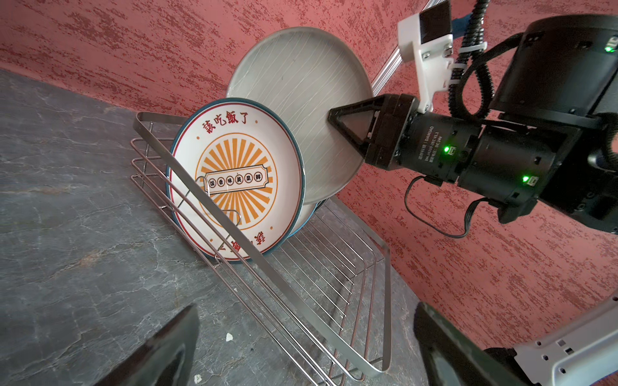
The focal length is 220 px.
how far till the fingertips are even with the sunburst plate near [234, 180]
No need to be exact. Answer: 0.22 metres.
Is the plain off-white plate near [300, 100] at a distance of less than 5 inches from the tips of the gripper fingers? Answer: Nope.
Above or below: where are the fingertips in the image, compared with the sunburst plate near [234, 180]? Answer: Below.
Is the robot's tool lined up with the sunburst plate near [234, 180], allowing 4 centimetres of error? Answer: Nope.
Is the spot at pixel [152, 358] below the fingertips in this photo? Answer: Yep.
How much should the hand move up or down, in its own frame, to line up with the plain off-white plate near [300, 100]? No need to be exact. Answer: 0.06 metres up.
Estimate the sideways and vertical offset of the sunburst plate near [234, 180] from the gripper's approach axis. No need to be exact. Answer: 0.10 metres left, 0.03 metres down.
